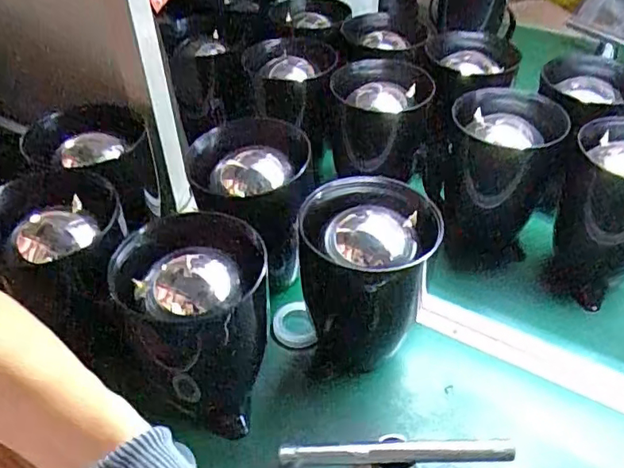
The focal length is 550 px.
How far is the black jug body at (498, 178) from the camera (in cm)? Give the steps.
Edges: (511, 88), (488, 269)
True size ≈ 23.7 cm
Apparent size = √((511 - 488)² + (269 - 88)²) = 182 px
Distance = focal length × true size / apparent size = 550 × 23.7 / 182 = 71.6 cm
